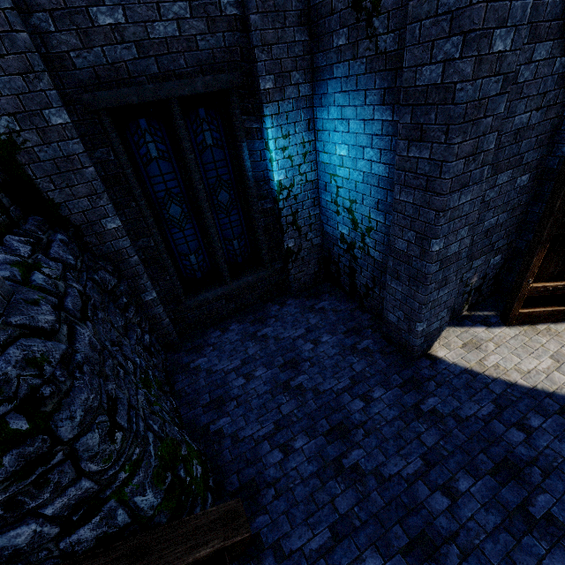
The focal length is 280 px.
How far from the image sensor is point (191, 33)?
4141mm

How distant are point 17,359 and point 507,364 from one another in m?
6.39

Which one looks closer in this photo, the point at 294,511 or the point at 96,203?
the point at 294,511

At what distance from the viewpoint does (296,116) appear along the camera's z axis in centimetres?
511

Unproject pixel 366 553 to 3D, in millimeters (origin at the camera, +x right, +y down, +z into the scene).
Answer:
(937, 3016, 3139)

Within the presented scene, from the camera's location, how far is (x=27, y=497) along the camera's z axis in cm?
217

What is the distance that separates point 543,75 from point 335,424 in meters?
5.52

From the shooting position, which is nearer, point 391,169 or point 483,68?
point 483,68

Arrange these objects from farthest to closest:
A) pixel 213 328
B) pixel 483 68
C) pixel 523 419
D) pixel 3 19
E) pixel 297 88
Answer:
pixel 213 328 → pixel 297 88 → pixel 523 419 → pixel 3 19 → pixel 483 68

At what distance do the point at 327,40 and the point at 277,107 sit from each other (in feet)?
3.94

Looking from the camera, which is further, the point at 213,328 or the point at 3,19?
the point at 213,328

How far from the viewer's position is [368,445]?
4.04m

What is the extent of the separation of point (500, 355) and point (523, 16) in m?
4.68

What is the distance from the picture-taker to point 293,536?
3346 millimetres

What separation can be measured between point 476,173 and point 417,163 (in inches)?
27.9

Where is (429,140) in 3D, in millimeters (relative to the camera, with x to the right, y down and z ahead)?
(1704, -1643, 3275)

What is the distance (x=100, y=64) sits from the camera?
3.85m

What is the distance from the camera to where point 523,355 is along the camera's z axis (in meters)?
4.88

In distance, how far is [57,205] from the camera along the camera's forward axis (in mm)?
4105

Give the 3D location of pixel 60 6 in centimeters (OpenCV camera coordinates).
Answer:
(-272, -338, 346)

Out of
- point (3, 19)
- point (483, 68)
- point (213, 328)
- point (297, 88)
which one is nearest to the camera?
point (483, 68)

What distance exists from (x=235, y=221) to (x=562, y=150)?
226 inches

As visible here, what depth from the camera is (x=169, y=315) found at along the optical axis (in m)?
6.09
